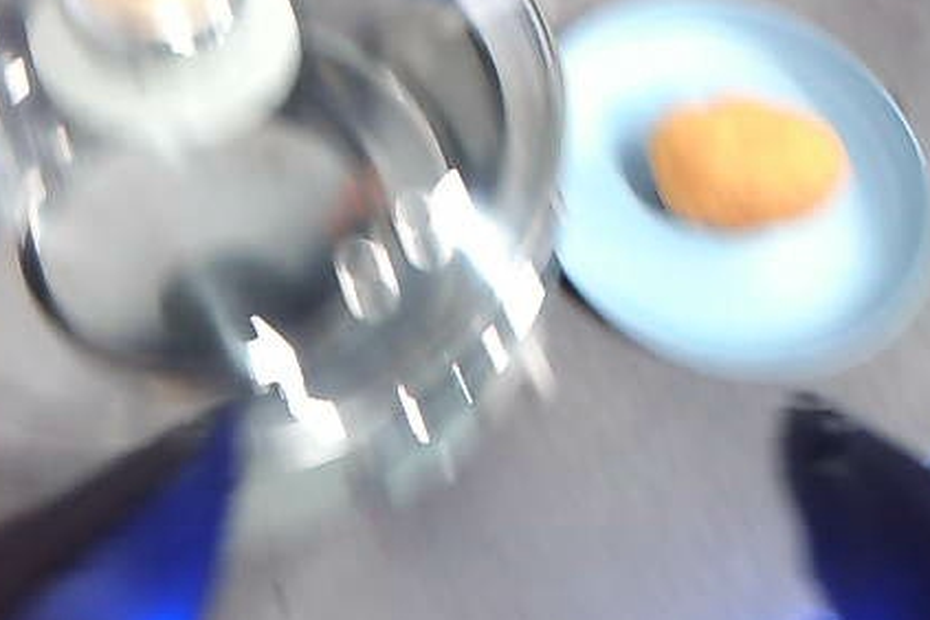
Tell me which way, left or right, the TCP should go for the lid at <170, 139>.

left

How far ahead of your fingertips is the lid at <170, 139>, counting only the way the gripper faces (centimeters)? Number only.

15.8

